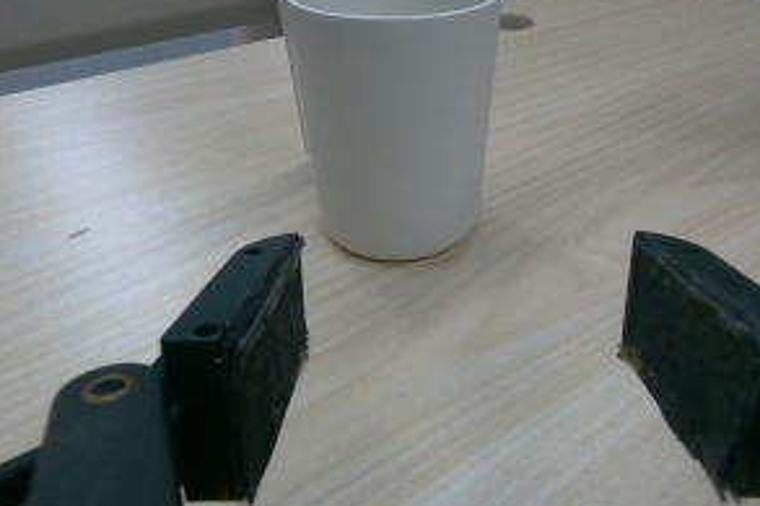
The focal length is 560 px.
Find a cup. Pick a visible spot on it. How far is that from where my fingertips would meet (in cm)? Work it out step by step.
Where the fingertips would meet: pixel (474, 263), depth ≈ 11.2 cm
Cup: pixel (395, 102), depth ≈ 18.1 cm
Forward = object depth - fingertip depth = 18.1 - 11.2 = 6.9 cm
Right of the fingertips ≈ -1.9 cm
Down from the fingertips ≈ -4.8 cm
Straight-line distance = sqrt(forward^2 + right^2 + down^2) = sqrt(6.9^2 + (-1.9)^2 + (-4.8)^2) = 8.6 cm
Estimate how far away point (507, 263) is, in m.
0.22
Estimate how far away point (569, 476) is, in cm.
15.2
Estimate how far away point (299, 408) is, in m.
0.17
